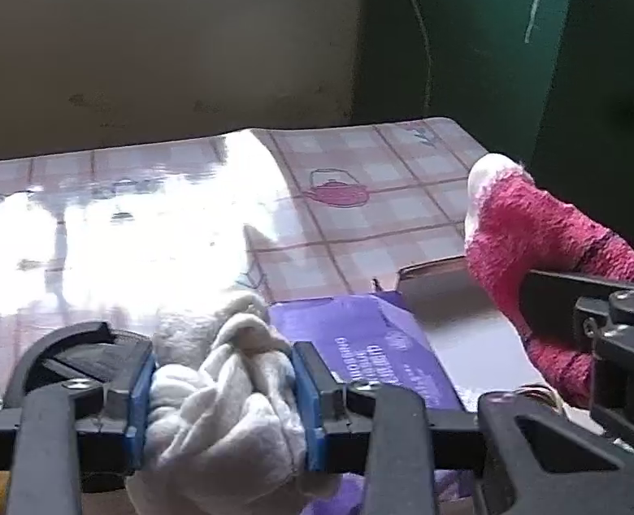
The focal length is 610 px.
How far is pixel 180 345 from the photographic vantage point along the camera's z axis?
0.130 meters

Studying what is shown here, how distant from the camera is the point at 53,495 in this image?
0.067 m

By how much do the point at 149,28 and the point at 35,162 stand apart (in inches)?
24.76

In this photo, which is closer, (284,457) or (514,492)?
(514,492)

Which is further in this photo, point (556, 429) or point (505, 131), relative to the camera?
point (505, 131)

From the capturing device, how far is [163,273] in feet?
1.539

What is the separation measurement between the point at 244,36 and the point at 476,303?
2.983 feet

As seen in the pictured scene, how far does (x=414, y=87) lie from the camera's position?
3.731ft

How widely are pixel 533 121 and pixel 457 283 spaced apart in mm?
491

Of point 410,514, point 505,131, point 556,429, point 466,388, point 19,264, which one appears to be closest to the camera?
point 410,514

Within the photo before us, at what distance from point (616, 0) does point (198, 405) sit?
87.9 cm

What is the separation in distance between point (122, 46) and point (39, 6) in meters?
0.186

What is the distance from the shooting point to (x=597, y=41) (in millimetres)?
781

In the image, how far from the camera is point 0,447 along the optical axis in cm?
8.5

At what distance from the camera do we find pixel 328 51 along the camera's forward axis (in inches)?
50.74

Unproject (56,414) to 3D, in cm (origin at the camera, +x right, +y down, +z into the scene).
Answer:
(-4.1, 2.6, 8.9)

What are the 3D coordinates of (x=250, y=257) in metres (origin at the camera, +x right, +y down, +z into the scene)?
(-0.054, 0.000, 0.497)

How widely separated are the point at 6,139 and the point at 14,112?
6.2 centimetres

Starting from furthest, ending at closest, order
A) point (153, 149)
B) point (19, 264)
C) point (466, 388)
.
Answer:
1. point (153, 149)
2. point (19, 264)
3. point (466, 388)

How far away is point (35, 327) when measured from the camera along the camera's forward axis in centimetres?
40.5

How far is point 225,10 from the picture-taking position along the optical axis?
113.4 cm

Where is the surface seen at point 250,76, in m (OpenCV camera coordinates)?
(-0.136, -0.386, 1.249)
